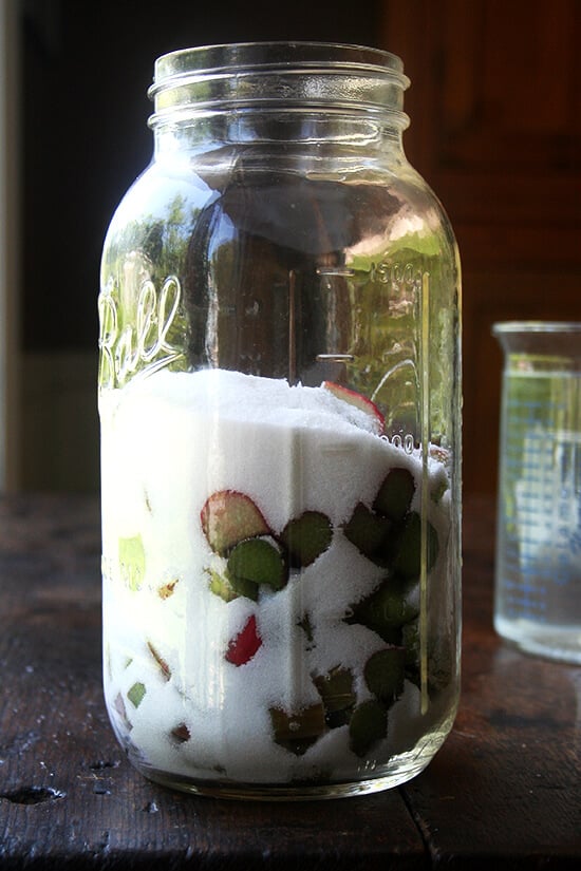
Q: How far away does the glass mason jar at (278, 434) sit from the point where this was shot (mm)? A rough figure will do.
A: 527 mm
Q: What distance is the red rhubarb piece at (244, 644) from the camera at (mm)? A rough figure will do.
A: 528 mm
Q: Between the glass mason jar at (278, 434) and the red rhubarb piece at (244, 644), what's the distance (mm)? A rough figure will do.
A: 65 mm
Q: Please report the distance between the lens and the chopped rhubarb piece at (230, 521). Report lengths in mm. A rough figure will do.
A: 526 mm
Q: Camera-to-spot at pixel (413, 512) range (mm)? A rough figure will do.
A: 547 mm
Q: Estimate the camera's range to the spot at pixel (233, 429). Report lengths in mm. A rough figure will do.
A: 527 mm
